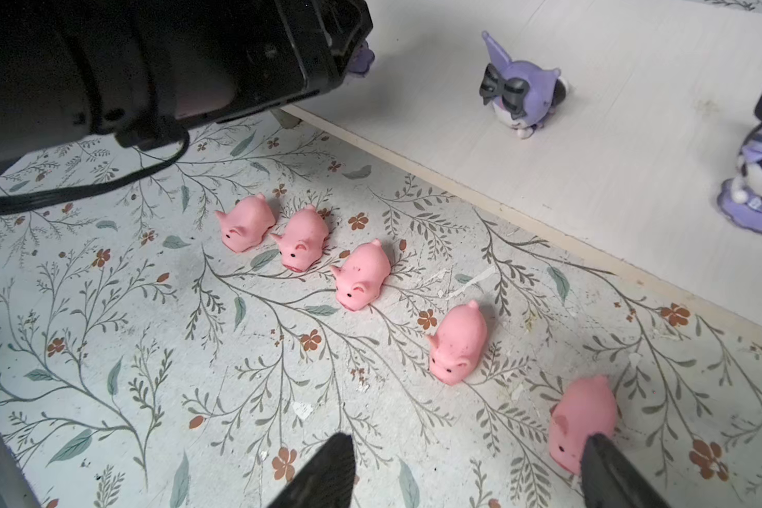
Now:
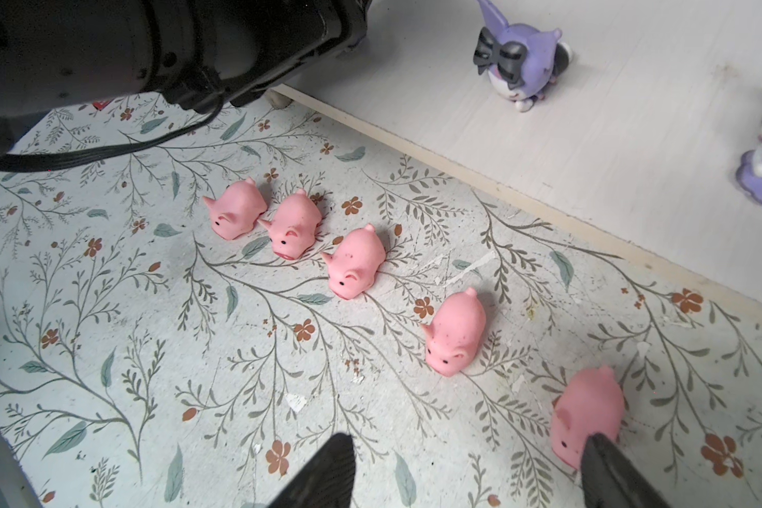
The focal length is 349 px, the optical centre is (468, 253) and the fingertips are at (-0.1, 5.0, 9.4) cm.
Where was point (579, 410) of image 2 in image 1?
[577, 415]
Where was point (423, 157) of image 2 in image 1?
[429, 178]
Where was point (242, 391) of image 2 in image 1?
[248, 399]
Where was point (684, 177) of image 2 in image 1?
[671, 202]
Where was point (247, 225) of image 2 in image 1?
[256, 238]
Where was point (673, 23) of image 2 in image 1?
[660, 61]
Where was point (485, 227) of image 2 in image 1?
[486, 243]
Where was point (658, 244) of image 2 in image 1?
[648, 262]
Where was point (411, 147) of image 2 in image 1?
[418, 168]
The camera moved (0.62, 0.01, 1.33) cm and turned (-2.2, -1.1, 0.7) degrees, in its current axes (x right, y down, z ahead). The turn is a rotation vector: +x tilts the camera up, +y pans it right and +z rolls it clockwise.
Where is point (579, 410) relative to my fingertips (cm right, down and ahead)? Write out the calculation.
In image 1: (577, 415)
Lens distortion: small, but non-square pixels can throw off triangulation
Depth by eye ≈ 17.2 cm
Right of the camera ≈ 5.5 cm
Down from the camera ≈ 7.3 cm
Offset = (right, down, depth) - fingertips = (5.5, 7.3, 17.2) - (-0.1, 5.0, 9.4) = (5.6, 2.3, 7.8) cm
Between the fingers? no
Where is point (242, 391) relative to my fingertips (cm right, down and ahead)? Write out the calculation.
In image 1: (248, 399)
Lens distortion: small
Without the rotation = (248, 399) rotated by (2.2, 1.1, -0.7) degrees = (262, 384)
Parallax in x = 262 - 242 = 20 px
Pixels from centre = 262 - 468 = -206 px
Depth = (focal length · move right - pixels from centre · move ahead) / parallax = (349 · 0.62 - (-206) · 1.33) / 20 = (216.38 - (-273.98)) / 20 = 490.36 / 20 = 24.5 cm
Right of the camera ≈ -15.9 cm
Down from the camera ≈ 9.1 cm
Offset = (right, down, depth) - fingertips = (-15.9, 9.1, 24.5) - (-0.1, 5.0, 9.4) = (-15.8, 4.1, 15.1) cm
Between the fingers? no
